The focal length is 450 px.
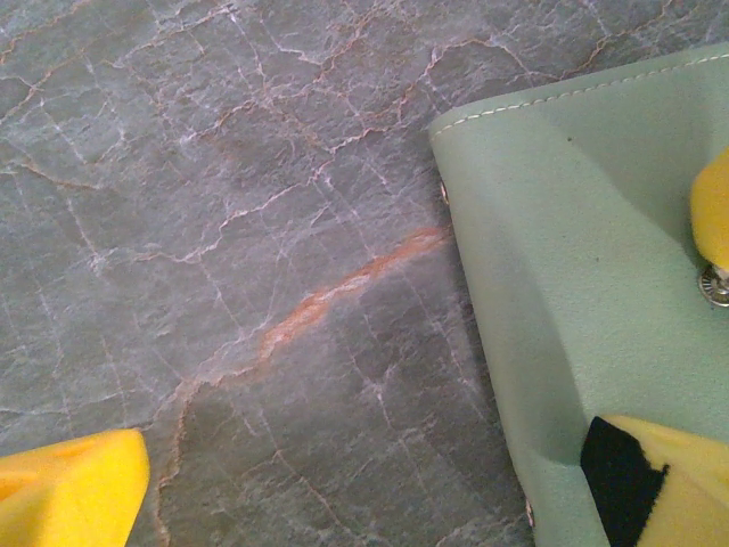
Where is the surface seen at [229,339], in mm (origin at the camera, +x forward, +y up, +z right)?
(111, -16, -32)

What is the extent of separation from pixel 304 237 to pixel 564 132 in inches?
2.73

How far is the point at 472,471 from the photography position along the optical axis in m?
0.104

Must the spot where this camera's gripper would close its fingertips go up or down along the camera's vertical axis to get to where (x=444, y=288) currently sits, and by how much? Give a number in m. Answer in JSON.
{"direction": "up", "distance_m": 0.031}

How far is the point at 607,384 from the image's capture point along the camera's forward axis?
9.8 centimetres

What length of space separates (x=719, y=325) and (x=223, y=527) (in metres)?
0.122

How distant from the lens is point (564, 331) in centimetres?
10.1

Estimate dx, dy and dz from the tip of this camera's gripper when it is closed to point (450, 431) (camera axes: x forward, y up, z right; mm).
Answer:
(12, -2, 20)

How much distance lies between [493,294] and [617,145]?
0.158ft

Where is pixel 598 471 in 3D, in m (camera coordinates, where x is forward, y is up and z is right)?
(0.089, -0.039, 0.048)

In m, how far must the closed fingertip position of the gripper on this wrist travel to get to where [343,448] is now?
0.015

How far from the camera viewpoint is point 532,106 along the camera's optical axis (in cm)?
11.2

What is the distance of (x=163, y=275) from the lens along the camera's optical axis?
115 millimetres

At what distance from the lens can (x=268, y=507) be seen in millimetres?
106

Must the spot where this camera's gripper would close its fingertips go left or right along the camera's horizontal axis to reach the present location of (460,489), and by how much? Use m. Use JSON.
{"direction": "right", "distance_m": 0.022}

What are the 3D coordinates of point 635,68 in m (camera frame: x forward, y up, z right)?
(0.111, 0.051, 0.069)

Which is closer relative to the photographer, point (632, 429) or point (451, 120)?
point (632, 429)

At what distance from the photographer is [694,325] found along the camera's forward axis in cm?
9.9

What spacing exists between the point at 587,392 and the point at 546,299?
2.2 cm

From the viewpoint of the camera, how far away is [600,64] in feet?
0.376

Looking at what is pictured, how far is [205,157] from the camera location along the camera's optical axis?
118 mm

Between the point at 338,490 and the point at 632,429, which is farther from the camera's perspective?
the point at 338,490

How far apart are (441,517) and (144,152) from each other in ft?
0.390

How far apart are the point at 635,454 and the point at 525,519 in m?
0.036

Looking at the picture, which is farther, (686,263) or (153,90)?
(153,90)
